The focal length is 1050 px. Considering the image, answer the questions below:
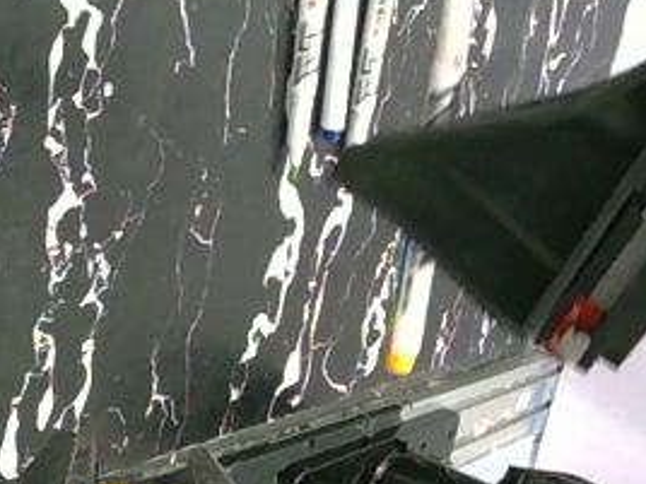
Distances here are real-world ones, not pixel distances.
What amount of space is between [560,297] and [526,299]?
0.041 ft

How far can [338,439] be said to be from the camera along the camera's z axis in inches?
21.72

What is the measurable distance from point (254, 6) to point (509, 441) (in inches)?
19.64

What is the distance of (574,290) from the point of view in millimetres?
286

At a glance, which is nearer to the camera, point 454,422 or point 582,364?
point 582,364

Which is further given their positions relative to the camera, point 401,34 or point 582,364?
point 401,34

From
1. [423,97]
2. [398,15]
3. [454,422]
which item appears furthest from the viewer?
[454,422]

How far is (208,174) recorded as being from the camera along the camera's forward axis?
0.40 meters

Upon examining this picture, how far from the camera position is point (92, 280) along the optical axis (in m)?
0.35

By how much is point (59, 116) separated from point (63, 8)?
33mm

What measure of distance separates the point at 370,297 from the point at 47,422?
225 mm

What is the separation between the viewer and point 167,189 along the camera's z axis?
377 millimetres

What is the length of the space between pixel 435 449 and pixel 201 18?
377mm

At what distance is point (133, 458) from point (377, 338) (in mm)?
192

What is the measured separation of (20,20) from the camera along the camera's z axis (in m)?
0.30

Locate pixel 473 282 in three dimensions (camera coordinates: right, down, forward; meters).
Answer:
(0.041, 0.012, 0.306)

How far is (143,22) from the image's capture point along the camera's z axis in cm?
34.3

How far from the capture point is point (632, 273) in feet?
0.91

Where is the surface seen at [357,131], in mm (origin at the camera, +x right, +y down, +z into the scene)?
(13, -48, 475)

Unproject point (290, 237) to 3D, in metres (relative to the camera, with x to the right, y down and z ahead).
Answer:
(-0.016, -0.002, 0.459)

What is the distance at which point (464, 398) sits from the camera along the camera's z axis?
27.63 inches

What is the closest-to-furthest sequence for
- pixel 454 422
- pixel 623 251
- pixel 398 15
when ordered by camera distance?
pixel 623 251
pixel 398 15
pixel 454 422
